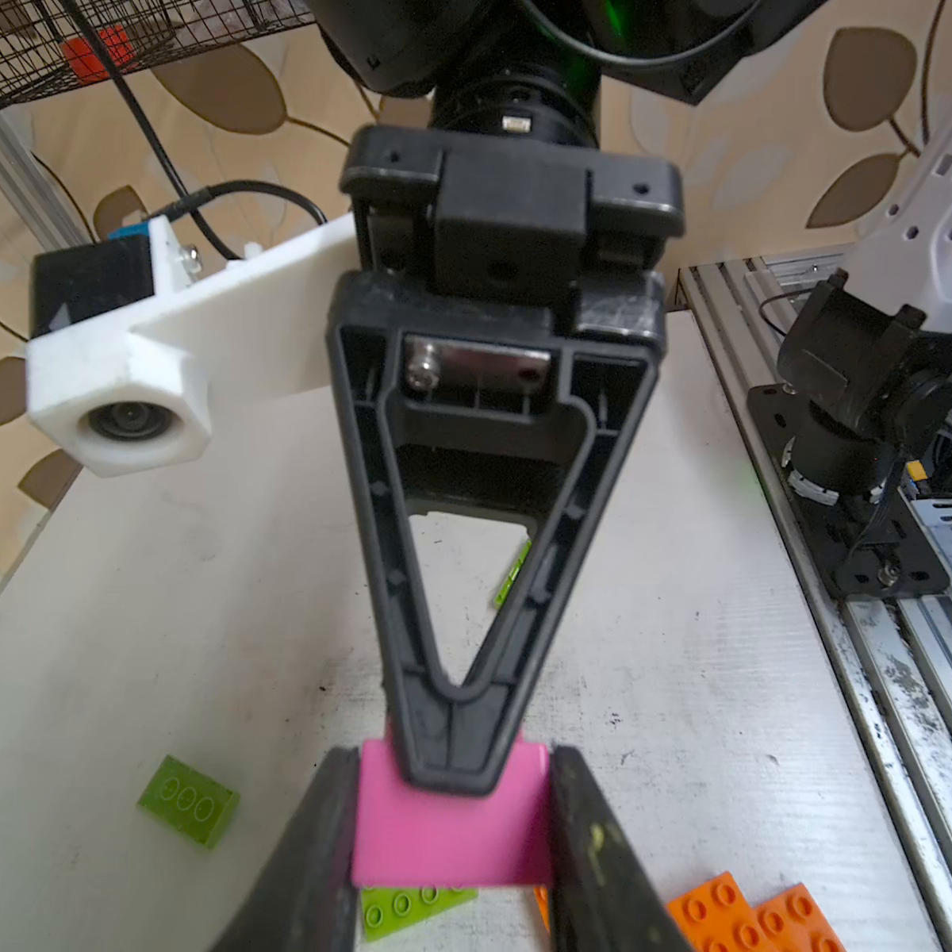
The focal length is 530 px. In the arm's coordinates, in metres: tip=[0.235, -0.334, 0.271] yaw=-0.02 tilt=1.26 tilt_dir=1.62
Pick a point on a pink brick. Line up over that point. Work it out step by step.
Pink brick: pixel (451, 834)
Going straight down, the gripper lands at: (453, 775)
Gap right in the picture ≈ 0.001 m
Gap up in the picture ≈ -0.010 m
Picture right, in the arm's axes = (cos(yaw), sin(yaw)) = (cos(-0.02), sin(-0.02)) = (1.000, -0.020)
Picture up, in the arm's axes = (-sin(yaw), cos(yaw)) = (0.020, 1.000)
Move = gap right · picture right + gap up · picture up = 0.001 · (1.000, -0.020) + (-0.010) · (0.020, 1.000) = (0.001, -0.010) m
New position = tip + move = (0.235, -0.334) + (0.001, -0.010) = (0.236, -0.344) m
Length of the move = √(0.001² + (-0.010)²) = 0.010 m
Already lined up (within 0.02 m)? 0.010 < 0.02, so yes
